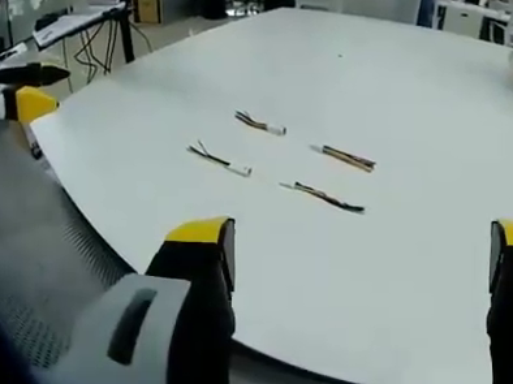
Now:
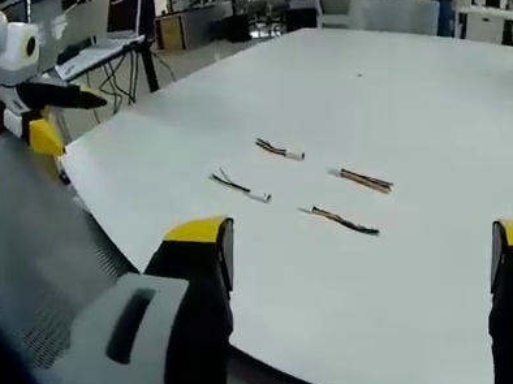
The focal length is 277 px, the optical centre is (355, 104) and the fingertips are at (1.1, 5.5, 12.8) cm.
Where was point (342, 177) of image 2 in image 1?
[325, 154]
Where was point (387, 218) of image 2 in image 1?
[371, 196]
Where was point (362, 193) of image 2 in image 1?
[345, 170]
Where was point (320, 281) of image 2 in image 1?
[306, 259]
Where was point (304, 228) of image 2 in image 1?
[286, 204]
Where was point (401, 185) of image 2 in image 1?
[384, 165]
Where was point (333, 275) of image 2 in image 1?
[319, 253]
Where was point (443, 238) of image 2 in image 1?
[428, 220]
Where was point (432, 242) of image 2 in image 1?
[417, 223]
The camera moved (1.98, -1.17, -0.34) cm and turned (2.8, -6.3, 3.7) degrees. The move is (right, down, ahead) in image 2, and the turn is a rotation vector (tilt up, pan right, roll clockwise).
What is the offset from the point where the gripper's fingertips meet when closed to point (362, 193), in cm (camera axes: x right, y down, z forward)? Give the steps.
In image 1: (345, 170)
Lens distortion: small
Without the rotation = (345, 170) rotated by (-2.8, 6.3, -3.7) degrees = (380, 184)
Parallax in x = 380 - 362 = 18 px
Pixels from centre = 380 - 355 = 25 px
Depth = (focal length * move right - pixels from centre * move ahead) / parallax = (277 * 1.98 - 25 * (-0.34)) / 18 = (548.46 - (-8.5)) / 18 = 556.96 / 18 = 30.9 cm
Right of the camera ~ 0.8 cm
Down from the camera ~ 10.2 cm
From the fingertips = (right, down, depth) - fingertips = (0.8, 10.2, 30.9) - (1.1, 5.5, 12.8) = (-0.3, 4.7, 18.1) cm
Between the fingers? no
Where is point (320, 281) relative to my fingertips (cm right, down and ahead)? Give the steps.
In image 1: (306, 259)
Lens distortion: significant, but it mostly cancels in the depth
Without the rotation = (306, 259) rotated by (-2.8, 6.3, -3.7) degrees = (347, 277)
Parallax in x = 347 - 320 = 27 px
Pixels from centre = 347 - 355 = -8 px
Depth = (focal length * move right - pixels from centre * move ahead) / parallax = (277 * 1.98 - (-8) * (-0.34)) / 27 = (548.46 - 2.72) / 27 = 545.74 / 27 = 20.2 cm
Right of the camera ~ -3.0 cm
Down from the camera ~ 15.3 cm
From the fingertips = (right, down, depth) - fingertips = (-3.0, 15.3, 20.2) - (1.1, 5.5, 12.8) = (-4.1, 9.8, 7.4) cm
Between the fingers? no
